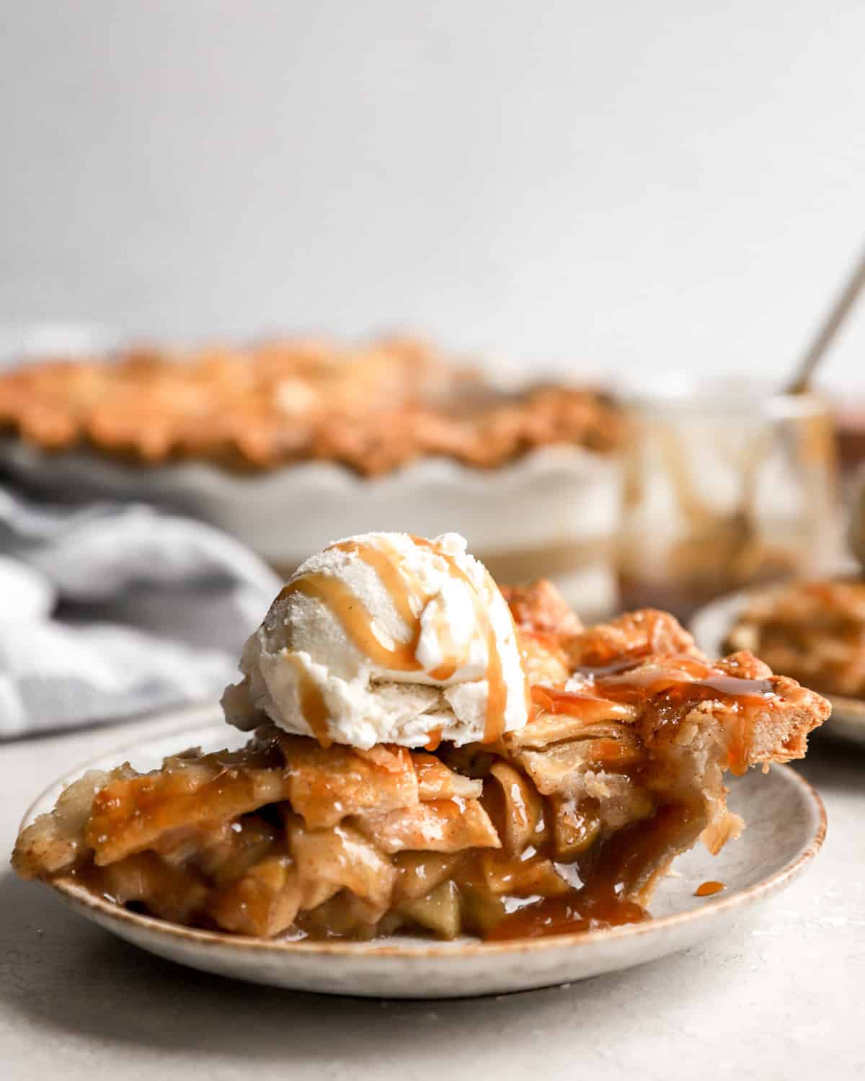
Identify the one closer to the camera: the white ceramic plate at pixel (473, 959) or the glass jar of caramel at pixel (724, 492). the white ceramic plate
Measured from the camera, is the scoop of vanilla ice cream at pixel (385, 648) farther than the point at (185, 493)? no
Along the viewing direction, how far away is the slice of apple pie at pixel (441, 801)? approximately 15.7 inches
